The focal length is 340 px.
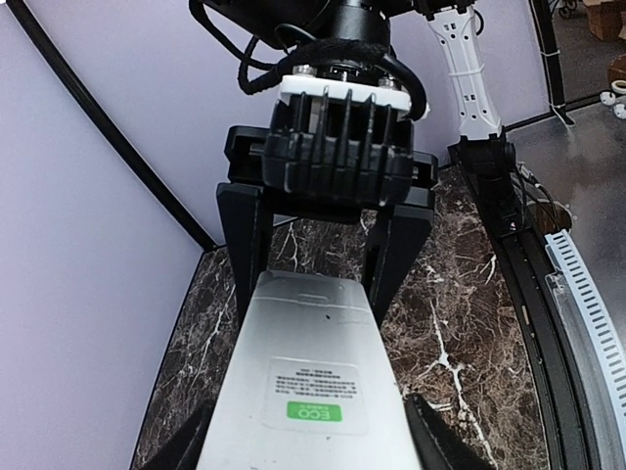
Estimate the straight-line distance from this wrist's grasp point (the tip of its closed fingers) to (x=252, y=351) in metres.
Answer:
0.029

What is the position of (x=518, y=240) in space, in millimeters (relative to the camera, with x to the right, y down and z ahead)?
(340, 6, 460)

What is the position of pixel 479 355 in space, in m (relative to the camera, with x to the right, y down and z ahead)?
(0.228, 0.155, 0.379)

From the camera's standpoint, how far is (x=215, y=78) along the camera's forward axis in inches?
26.03

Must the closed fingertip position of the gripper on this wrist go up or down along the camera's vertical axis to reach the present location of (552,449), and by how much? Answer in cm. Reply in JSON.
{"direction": "down", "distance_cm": 18.2}

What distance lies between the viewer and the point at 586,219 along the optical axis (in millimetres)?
403

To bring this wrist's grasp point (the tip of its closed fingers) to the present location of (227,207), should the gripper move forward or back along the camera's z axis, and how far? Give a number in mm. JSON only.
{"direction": "forward", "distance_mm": 56}

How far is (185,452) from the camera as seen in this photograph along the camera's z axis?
0.070 meters

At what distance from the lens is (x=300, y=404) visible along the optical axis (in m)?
0.085

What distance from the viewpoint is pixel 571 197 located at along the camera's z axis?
0.445m

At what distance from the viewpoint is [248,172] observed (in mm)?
147

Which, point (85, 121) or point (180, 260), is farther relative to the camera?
point (180, 260)

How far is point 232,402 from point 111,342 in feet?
2.268

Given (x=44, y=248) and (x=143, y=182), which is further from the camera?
(x=143, y=182)

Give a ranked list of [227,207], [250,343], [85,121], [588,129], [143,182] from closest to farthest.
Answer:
1. [250,343]
2. [227,207]
3. [588,129]
4. [85,121]
5. [143,182]

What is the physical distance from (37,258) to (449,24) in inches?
31.69

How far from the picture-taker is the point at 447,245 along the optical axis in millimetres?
532

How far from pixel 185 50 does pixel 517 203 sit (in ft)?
2.368

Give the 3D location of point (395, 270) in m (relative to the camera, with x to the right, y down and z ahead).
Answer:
(0.041, 0.015, 0.148)

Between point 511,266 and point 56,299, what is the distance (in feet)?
2.670

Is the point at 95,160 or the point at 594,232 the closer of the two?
the point at 594,232

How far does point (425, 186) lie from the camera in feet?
0.479

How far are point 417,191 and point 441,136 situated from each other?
64.3 cm

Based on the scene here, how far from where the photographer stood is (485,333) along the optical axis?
1.297ft

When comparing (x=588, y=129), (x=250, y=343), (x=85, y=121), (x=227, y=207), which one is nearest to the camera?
(x=250, y=343)

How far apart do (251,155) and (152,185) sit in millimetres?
819

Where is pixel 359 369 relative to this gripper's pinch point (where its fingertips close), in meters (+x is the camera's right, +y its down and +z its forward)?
(0.015, -0.011, 0.010)
